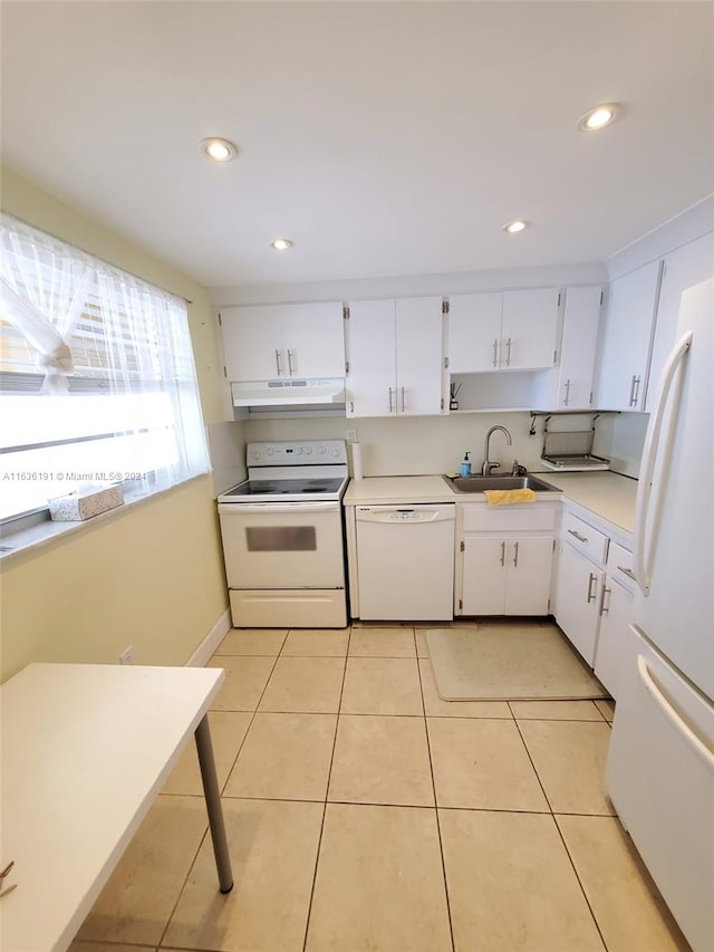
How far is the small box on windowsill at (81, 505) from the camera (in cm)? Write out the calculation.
Edge pixels: (49, 516), (123, 492)
True span ~ 29.5 cm
Span in pixels = sqrt((123 - 49)**2 + (516 - 492)**2) = 78 px
Focal length ~ 360 px
Distance from the camera = focal length * true span / span in pixels = 360 * 29.5 / 78 = 136.2 cm
